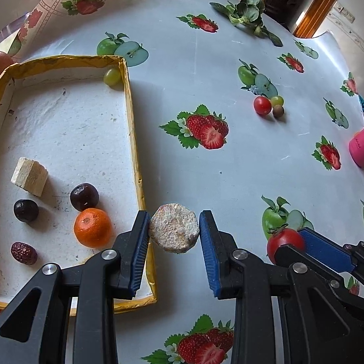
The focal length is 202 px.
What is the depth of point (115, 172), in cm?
20.8
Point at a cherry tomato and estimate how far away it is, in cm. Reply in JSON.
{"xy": [261, 105], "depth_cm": 28.8}
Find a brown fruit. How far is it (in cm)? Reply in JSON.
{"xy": [278, 111], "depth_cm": 29.9}
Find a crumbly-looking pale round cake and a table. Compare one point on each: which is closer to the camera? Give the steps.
Crumbly-looking pale round cake: at (174, 232), depth: about 11.2 cm
Table: at (249, 179), depth: about 24.2 cm
Depths: 11.2 < 24.2
Closer: crumbly-looking pale round cake
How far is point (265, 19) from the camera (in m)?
0.439
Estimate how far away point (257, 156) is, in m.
0.262
